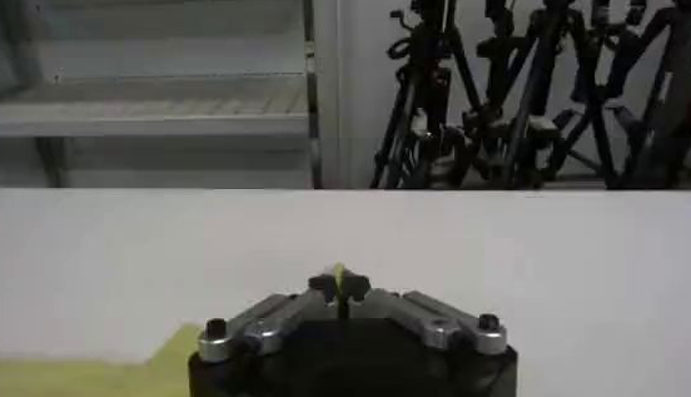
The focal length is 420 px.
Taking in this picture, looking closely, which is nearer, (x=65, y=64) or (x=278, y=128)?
(x=278, y=128)

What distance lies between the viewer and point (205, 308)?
28.6 cm

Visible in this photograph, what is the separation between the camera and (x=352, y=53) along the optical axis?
1.279 metres

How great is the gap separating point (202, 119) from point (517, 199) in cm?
67.0

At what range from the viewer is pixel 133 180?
1300 millimetres

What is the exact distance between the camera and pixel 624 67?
1042mm

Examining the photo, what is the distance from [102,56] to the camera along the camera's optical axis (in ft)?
3.892

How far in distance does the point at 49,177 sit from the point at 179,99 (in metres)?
0.642

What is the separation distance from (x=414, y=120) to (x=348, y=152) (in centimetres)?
46.5

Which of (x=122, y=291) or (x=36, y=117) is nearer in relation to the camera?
(x=122, y=291)

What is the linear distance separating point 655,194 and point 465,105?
0.867 metres

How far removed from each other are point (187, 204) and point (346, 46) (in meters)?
0.987

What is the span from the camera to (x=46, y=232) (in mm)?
376

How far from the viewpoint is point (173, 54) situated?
1173mm

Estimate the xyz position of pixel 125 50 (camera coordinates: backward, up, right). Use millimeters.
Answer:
(-1175, 431, -642)

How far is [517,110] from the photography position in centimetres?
101.4

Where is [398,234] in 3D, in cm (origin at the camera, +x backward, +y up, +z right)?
(-36.2, -3.1, 4.6)

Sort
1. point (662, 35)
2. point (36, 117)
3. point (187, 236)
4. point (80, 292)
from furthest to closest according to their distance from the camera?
point (662, 35), point (36, 117), point (187, 236), point (80, 292)

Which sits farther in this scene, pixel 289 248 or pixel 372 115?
pixel 372 115

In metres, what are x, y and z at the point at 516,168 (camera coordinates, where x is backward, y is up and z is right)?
(-1.025, 0.073, 0.416)

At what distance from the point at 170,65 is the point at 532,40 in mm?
965

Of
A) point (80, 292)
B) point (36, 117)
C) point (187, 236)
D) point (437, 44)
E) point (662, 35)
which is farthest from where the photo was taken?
point (662, 35)

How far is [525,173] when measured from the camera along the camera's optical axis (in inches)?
41.45
